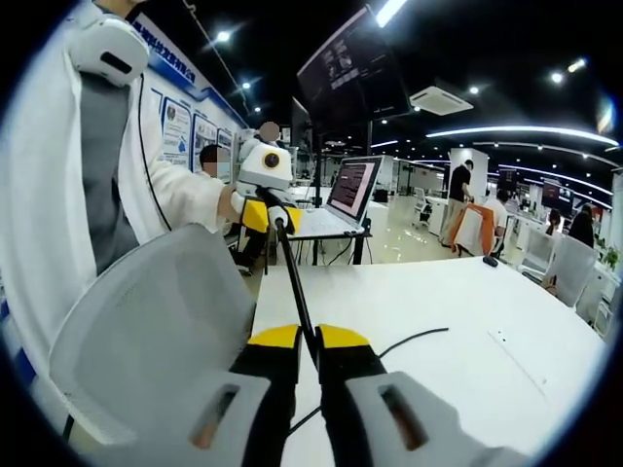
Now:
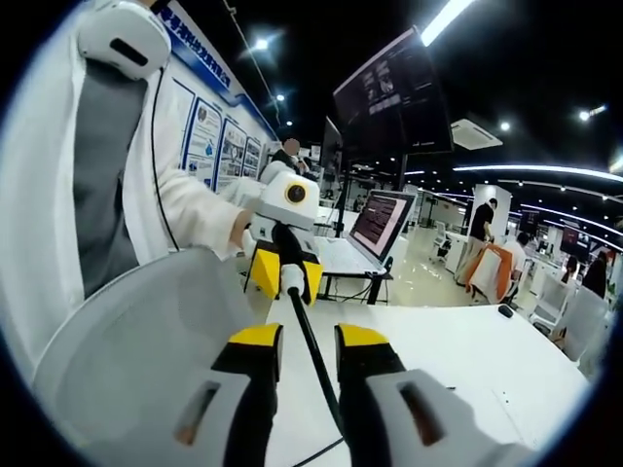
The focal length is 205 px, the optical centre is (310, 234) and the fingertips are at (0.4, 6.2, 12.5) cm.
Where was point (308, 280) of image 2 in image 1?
[291, 219]
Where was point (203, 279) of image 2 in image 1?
[198, 252]
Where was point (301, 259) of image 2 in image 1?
[282, 205]
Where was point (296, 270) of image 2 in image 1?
[279, 209]
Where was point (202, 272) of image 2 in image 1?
[196, 246]
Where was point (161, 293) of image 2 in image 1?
[161, 268]
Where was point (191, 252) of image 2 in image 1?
[184, 229]
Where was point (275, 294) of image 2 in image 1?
[266, 226]
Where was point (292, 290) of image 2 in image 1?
[278, 221]
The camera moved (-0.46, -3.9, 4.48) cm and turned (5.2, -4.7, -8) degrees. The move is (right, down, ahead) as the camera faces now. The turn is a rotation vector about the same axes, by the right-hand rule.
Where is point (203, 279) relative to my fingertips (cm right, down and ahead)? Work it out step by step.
In image 1: (198, 252)
Lens distortion: too large to triangulate
Depth ≈ 31.3 cm
Right of the camera ≈ -18.4 cm
Down from the camera ≈ 7.8 cm
Offset = (right, down, depth) − fingertips = (-18.4, 7.8, 31.3) − (0.4, 6.2, 12.5) = (-18.8, 1.6, 18.8) cm
Is that point where the fingertips would close? no
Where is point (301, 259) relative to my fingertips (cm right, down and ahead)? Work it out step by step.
In image 1: (282, 205)
Lens distortion: small
With the camera's turn undone = (282, 205) rotated by (-5.2, 4.7, 8) degrees = (302, 221)
Disparity in y = 221 − 259 = -38 px
Pixels from centre = 221 − 234 = -13 px
Depth = (focal length × move down − pixels from centre × move ahead) ÷ disparity = (205 × (-3.9) − (-13) × 4.48) ÷ (-38) = (-799.5 − (-58.24)) ÷ (-38) = -741.26 ÷ (-38) = 19.5 cm
Right of the camera = (x − centre x) × depth ÷ focal length = (301 − 310) × 19.5 ÷ 205 = -0.9 cm
Down from the camera = (y − centre y) × depth ÷ focal length = (259 − 234) × 19.5 ÷ 205 = 2.4 cm
Offset = (right, down, depth) − fingertips = (-0.9, 2.4, 19.5) − (0.4, 6.2, 12.5) = (-1.3, -3.8, 7.0) cm
Is that point where the fingertips would close? no
